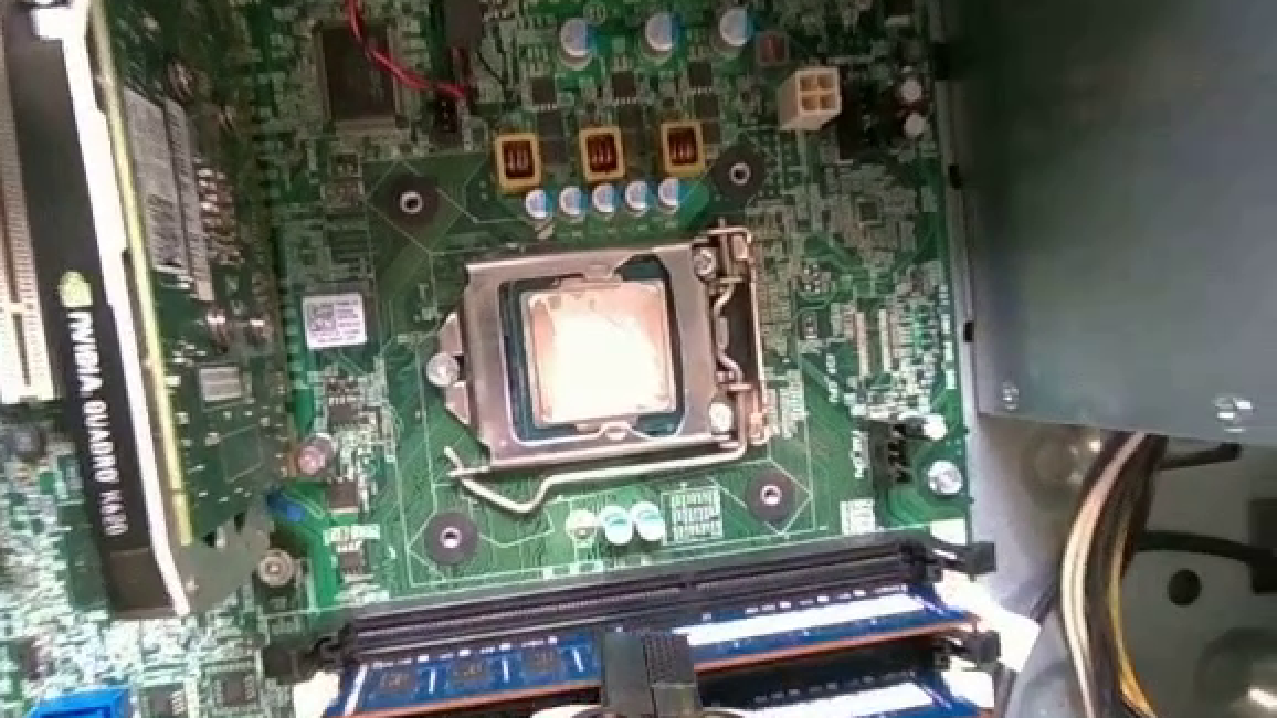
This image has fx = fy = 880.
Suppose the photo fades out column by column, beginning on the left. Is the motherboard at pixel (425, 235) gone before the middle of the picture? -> yes
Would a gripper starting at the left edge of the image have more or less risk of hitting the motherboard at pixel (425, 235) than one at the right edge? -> more
